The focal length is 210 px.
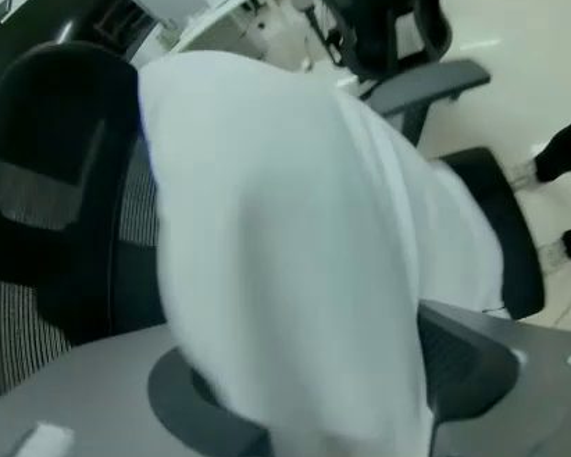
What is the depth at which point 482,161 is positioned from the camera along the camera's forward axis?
15.70 inches

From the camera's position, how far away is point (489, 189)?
379mm

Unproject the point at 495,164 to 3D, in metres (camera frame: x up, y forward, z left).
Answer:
(0.174, 0.382, -0.581)

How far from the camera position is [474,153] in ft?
1.357

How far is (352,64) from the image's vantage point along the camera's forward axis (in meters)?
0.697

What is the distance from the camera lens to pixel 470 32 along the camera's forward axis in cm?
69.8

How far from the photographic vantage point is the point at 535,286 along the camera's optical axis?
0.915 feet

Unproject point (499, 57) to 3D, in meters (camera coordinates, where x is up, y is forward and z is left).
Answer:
(1.059, 0.587, -1.234)

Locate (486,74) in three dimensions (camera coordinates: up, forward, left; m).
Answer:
(0.266, 0.191, -0.327)

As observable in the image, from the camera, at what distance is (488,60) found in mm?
633

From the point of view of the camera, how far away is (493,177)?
0.379 metres

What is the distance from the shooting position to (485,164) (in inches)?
15.53
